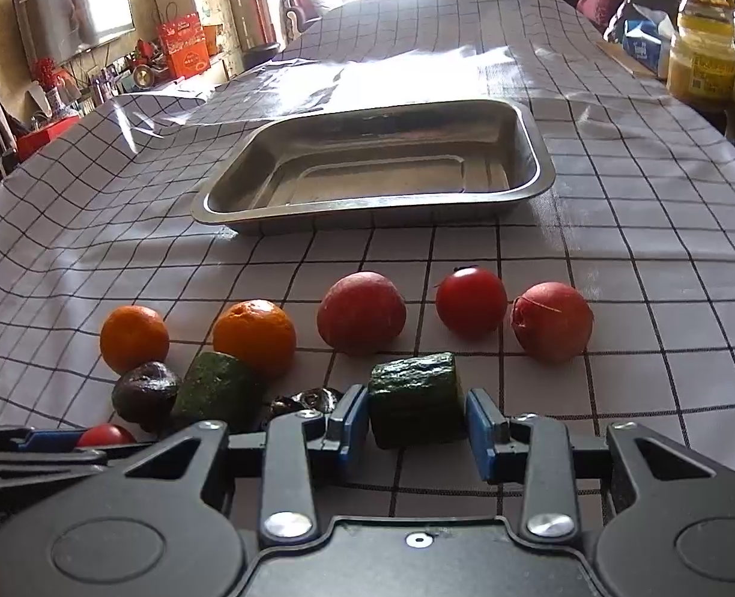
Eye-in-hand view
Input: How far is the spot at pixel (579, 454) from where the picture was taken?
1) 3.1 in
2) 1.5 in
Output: 1) 3.1 in
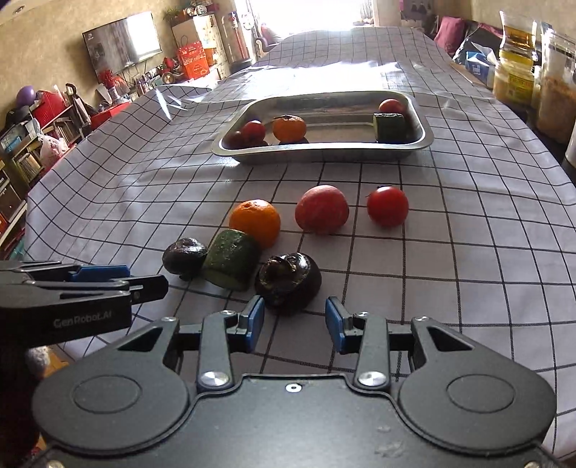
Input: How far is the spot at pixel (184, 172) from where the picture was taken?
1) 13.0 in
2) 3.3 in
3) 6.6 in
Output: 1) 13.0 in
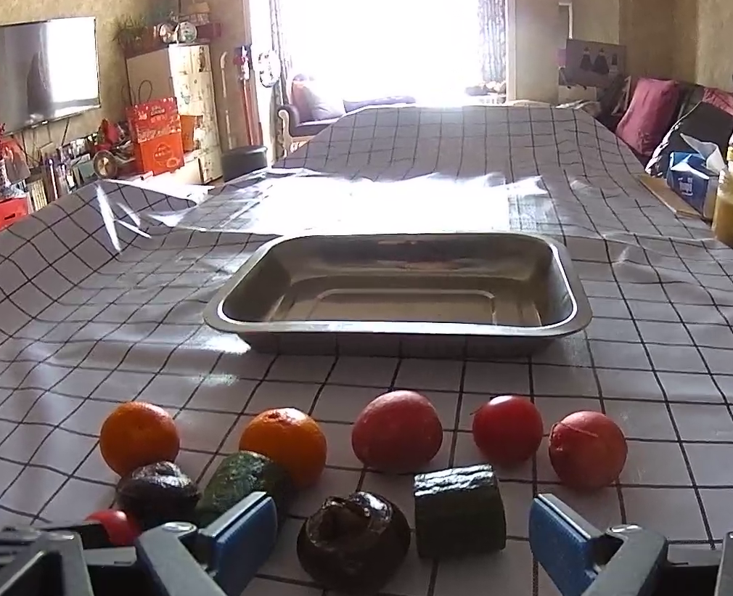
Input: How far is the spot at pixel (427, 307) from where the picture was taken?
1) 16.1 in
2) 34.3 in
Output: 1) 16.1 in
